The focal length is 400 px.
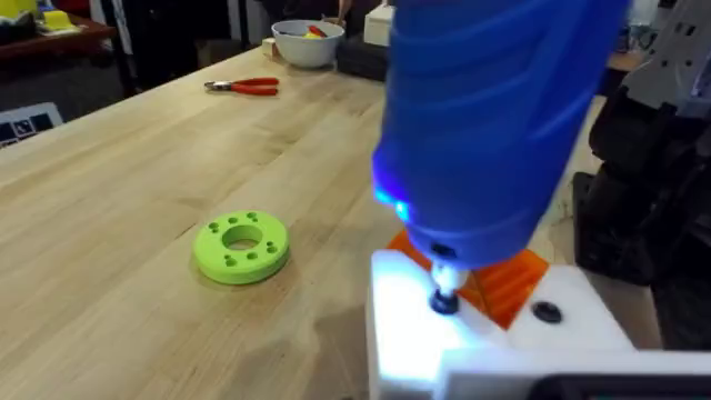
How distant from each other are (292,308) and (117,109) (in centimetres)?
49.9

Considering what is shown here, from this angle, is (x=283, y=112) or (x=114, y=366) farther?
(x=283, y=112)

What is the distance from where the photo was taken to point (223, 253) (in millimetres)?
368

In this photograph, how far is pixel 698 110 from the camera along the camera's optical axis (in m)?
0.344

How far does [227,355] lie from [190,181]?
0.831 ft

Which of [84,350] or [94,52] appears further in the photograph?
[94,52]

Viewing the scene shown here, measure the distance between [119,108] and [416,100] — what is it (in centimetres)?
67.6

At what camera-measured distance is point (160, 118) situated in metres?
0.628

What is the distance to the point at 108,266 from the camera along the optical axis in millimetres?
373

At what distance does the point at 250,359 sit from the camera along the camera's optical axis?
0.307 meters

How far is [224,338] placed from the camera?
32.1 cm

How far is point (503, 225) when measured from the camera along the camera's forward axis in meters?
0.118

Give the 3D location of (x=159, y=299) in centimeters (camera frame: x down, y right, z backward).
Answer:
(8.2, -16.5, -34.7)

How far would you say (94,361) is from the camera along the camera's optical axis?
11.68 inches

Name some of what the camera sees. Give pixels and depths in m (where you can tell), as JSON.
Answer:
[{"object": "blue screwdriver", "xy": [488, 122], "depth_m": 0.097}, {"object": "white holder", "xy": [488, 332]}]

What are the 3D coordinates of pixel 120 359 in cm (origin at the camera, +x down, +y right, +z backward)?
(11.5, -17.2, -30.0)

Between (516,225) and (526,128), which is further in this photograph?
(516,225)

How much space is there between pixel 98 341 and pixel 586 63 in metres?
0.358
